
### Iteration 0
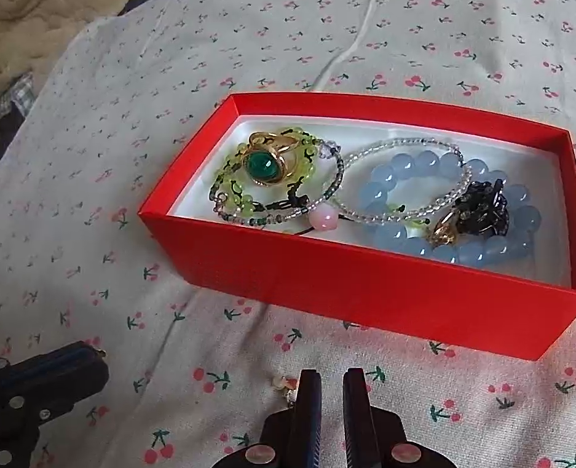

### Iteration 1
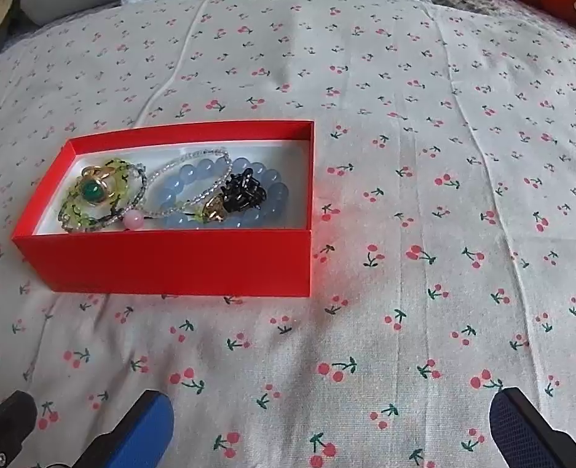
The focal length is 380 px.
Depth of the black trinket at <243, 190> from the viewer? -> 8.0 inches.
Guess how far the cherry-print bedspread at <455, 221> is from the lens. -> 9.3 inches.
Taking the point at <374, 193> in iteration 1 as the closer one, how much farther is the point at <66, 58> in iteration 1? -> 6.0 inches.
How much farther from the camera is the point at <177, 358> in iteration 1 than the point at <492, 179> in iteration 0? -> 1.9 inches.
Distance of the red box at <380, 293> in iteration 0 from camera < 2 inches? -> No.
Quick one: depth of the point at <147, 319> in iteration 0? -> 7.3 inches.
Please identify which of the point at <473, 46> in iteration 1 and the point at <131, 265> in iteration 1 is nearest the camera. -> The point at <131, 265> in iteration 1.
